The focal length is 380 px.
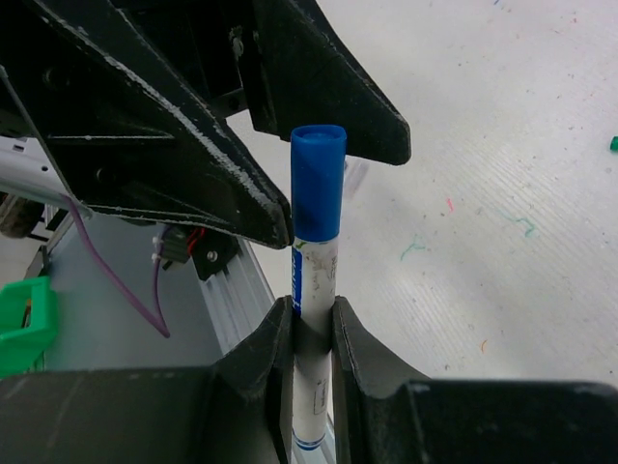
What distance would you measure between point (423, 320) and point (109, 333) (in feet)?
1.677

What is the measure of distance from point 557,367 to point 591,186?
0.127 m

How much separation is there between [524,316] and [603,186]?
0.342ft

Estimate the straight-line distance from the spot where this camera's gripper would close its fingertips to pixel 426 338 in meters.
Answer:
0.189

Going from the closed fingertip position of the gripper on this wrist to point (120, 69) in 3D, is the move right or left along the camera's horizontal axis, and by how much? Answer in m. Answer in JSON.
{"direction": "left", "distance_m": 0.041}

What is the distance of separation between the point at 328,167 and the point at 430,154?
0.270m

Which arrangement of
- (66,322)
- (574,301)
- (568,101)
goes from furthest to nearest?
1. (66,322)
2. (568,101)
3. (574,301)

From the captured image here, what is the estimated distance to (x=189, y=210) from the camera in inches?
4.16

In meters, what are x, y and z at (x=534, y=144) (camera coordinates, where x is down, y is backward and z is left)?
(-0.072, -0.292, -0.169)

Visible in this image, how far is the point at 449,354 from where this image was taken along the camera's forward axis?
0.953 ft

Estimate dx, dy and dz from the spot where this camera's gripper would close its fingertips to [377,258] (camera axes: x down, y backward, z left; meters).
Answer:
(0.001, -0.200, -0.057)

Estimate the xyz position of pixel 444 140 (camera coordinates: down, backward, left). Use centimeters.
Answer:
(-8.7, -33.8, -11.4)

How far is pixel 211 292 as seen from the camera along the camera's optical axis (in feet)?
1.538

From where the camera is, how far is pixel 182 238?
525mm

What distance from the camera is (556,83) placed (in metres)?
0.293

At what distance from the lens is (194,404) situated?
0.034 metres

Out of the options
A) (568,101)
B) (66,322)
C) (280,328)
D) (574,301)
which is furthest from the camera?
(66,322)

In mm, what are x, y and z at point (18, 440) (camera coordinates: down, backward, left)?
(16, -30, 24)

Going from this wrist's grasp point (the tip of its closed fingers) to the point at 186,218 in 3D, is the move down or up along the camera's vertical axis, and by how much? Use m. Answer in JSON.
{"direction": "up", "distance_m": 0.023}

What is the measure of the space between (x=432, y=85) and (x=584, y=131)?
13.9 centimetres

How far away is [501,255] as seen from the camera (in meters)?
0.286

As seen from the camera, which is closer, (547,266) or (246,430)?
(246,430)

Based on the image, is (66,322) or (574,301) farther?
(66,322)

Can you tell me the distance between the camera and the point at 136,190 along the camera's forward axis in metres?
0.117

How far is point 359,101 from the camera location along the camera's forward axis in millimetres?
111

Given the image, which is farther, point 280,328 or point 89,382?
point 280,328

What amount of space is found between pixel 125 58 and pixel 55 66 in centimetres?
3.7
